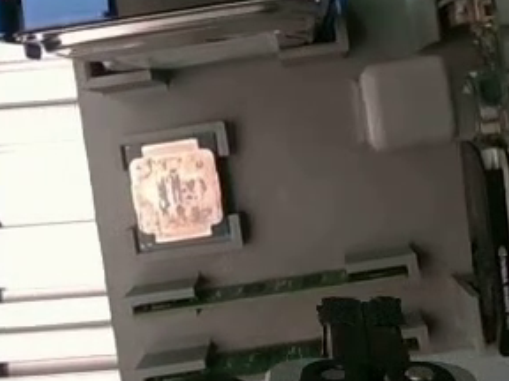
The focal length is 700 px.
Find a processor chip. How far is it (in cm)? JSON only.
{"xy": [177, 189], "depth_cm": 34.6}
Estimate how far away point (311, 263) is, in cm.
35.9
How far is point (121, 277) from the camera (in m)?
0.360
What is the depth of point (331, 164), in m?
0.360
